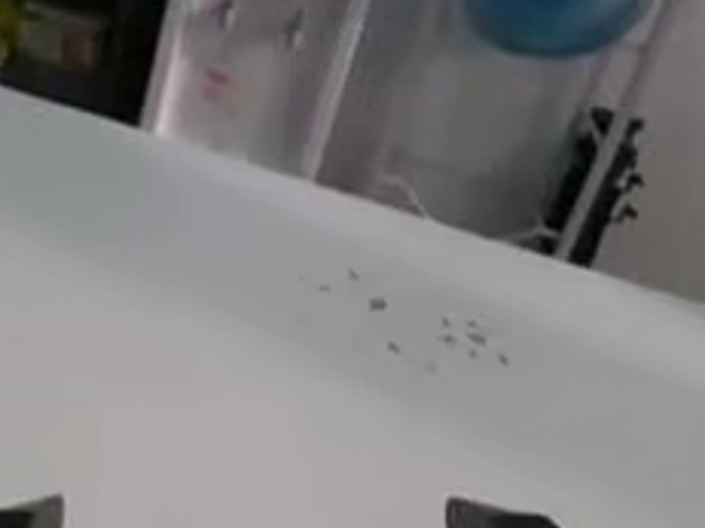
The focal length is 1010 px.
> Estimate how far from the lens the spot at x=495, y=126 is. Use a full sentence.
The estimated depth of the spot at x=495, y=126 from the camera is 1945 millimeters.
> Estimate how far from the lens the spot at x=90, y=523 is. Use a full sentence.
The estimated depth of the spot at x=90, y=523 from the camera is 328 millimeters.
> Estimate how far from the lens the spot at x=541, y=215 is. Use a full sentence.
The estimated depth of the spot at x=541, y=215 from the camera is 1978 millimeters.
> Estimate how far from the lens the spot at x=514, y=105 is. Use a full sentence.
The estimated depth of the spot at x=514, y=105 from the camera is 1929 millimeters.
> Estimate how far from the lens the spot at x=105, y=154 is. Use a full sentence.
The estimated depth of the spot at x=105, y=154 from the camera is 611 millimeters.
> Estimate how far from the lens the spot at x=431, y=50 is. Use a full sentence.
The estimated depth of the spot at x=431, y=50 from the camera is 1881 millimeters.
